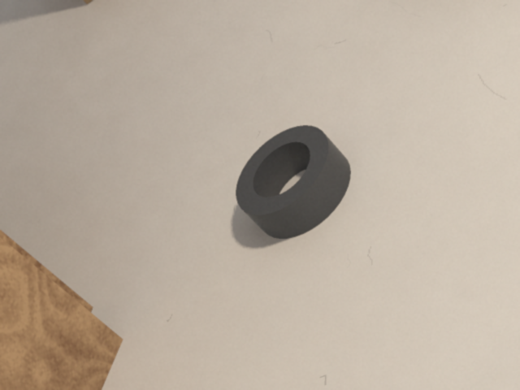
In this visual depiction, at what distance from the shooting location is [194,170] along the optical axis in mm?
671

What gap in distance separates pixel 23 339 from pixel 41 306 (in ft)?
0.058

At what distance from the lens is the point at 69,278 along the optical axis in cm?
67.9

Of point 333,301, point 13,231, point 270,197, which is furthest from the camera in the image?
point 13,231

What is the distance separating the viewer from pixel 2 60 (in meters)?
0.903

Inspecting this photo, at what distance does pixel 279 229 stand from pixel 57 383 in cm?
12.3

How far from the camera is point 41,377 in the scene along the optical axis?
57.7 cm

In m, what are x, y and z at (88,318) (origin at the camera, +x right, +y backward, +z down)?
(-0.081, -0.602, 0.058)

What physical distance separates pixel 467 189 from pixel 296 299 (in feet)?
0.289

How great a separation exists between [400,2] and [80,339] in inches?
9.19

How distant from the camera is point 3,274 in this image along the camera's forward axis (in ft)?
1.861

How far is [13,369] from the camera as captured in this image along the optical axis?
56.5cm

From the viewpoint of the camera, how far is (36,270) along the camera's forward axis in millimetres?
582

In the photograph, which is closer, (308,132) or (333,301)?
(333,301)

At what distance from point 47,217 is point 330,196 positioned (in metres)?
0.217

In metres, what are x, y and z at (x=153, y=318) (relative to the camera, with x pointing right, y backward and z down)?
(-0.051, -0.613, 0.059)

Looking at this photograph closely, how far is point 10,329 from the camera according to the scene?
1.860 ft

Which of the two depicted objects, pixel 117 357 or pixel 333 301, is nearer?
pixel 333 301

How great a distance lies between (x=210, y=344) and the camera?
0.576m

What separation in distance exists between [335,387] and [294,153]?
0.135 m

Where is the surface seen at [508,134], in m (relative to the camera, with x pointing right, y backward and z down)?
(0.105, -0.544, -0.026)

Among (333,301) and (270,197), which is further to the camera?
(270,197)

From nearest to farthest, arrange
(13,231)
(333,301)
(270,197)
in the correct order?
(333,301) < (270,197) < (13,231)
